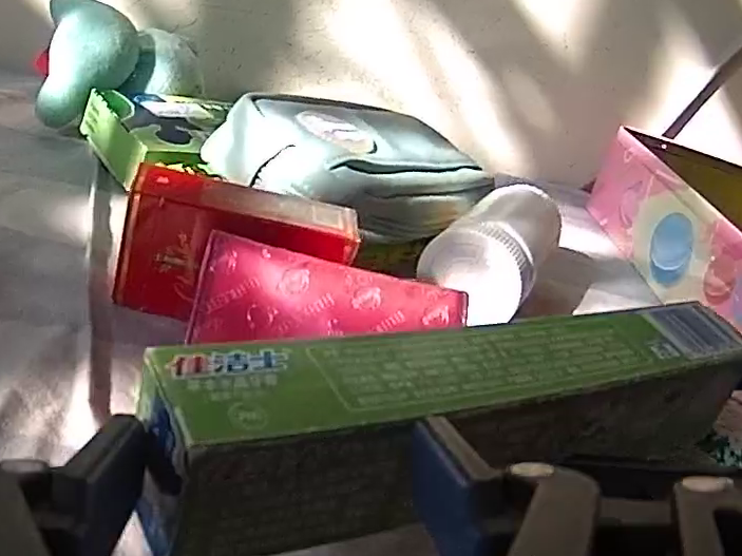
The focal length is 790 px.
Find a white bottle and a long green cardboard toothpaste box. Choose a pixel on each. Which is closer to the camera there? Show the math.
White bottle: pixel (491, 254), depth ≈ 34.2 cm
Long green cardboard toothpaste box: pixel (285, 445), depth ≈ 13.9 cm
Compare the depths: 13.9 < 34.2
Closer: long green cardboard toothpaste box
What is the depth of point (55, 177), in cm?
39.7
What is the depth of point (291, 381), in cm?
15.1
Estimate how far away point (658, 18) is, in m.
0.555
